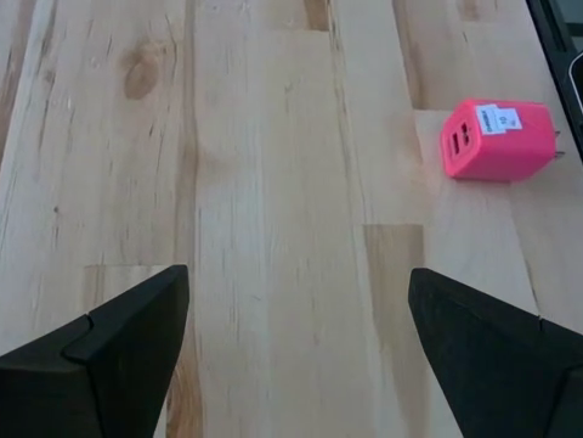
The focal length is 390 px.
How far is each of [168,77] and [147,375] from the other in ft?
0.612

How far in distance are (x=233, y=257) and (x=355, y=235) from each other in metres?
0.062

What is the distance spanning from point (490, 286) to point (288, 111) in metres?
0.139

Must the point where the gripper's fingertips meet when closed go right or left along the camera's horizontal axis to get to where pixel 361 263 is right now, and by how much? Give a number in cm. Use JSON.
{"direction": "right", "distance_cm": 3.2}

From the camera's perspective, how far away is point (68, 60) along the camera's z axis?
21.5 centimetres

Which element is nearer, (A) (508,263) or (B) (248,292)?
(B) (248,292)

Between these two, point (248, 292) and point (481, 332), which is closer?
point (481, 332)

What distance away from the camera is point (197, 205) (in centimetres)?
19.5

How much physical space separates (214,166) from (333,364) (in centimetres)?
11.3

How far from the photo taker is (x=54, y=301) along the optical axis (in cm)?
16.9

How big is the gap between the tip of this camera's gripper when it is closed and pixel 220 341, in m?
0.081

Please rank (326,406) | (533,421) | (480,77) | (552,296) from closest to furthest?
1. (533,421)
2. (326,406)
3. (552,296)
4. (480,77)

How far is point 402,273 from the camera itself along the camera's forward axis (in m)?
0.198

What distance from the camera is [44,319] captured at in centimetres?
16.6

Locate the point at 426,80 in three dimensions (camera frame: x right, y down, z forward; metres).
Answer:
(0.081, -0.083, 0.244)

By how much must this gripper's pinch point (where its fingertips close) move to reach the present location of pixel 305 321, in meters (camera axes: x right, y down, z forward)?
(0.004, 0.027, 0.073)

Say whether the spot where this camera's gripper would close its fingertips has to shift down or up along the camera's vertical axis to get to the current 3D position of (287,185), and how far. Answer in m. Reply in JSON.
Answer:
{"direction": "up", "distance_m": 0.037}

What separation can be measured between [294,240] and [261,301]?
34 millimetres

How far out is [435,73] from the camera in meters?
0.247

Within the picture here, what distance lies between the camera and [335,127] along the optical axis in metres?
0.223

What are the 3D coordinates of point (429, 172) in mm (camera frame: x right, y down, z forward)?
(75, -25, 220)

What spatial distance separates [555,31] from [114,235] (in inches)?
11.97

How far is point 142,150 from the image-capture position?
0.202 meters

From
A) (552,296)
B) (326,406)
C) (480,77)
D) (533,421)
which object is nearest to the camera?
(533,421)

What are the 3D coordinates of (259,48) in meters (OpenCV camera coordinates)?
(-0.020, -0.103, 0.236)

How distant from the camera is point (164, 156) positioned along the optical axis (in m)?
0.202

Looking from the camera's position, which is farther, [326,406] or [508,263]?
[508,263]
